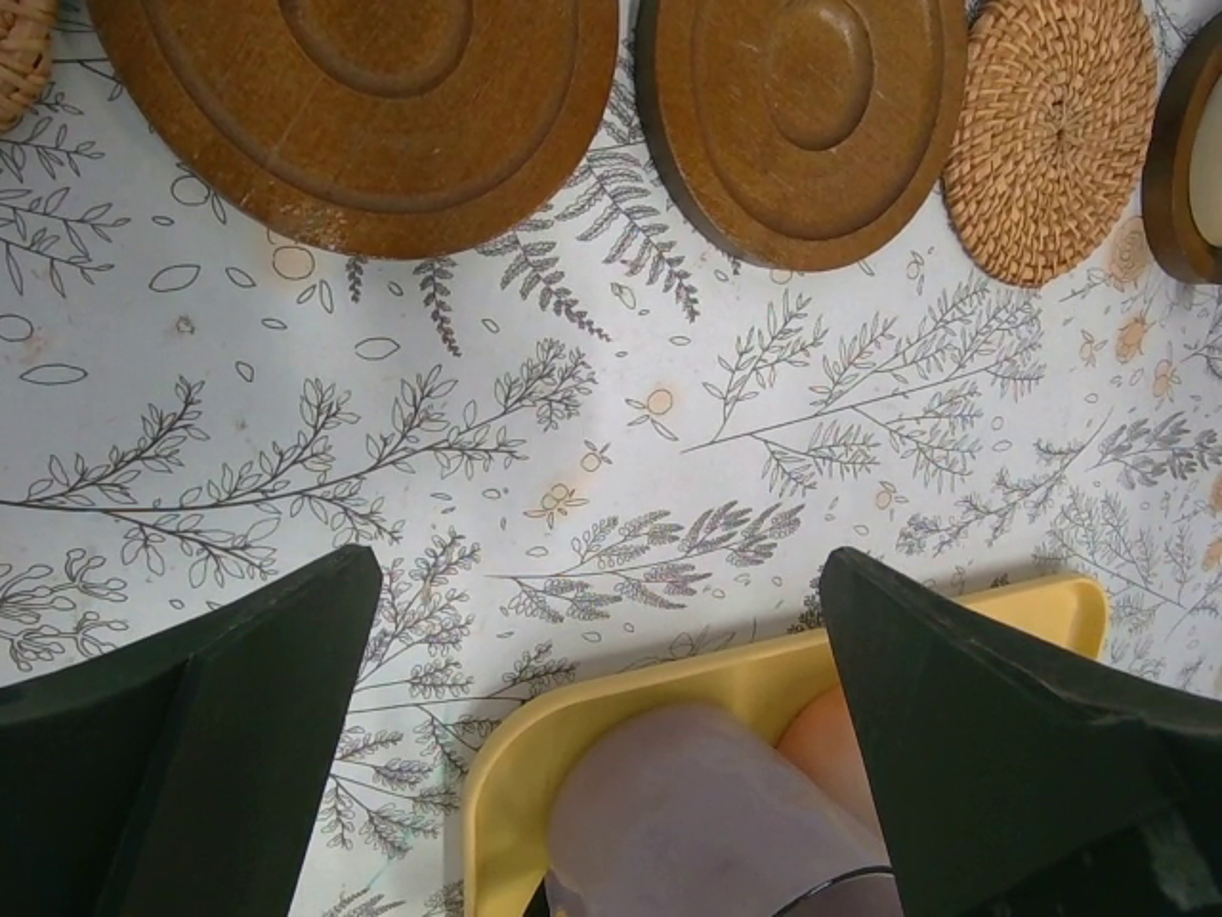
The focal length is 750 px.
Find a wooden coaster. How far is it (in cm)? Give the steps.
Position in the image: (392, 128)
Edge pixels: (157, 128), (594, 128)
Span in the image = 594 - 157 = 437 px
Actual span ≈ 9.3 cm
Distance = focal length · actual span / span in the image = 750 · 9.3 / 437 = 16.0 cm
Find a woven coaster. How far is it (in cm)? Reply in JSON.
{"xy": [1062, 75], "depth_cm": 25.0}
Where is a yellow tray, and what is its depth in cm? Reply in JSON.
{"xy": [770, 679], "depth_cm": 27.1}
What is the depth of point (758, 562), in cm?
25.8
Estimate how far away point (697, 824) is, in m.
0.20
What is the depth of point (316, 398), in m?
0.18
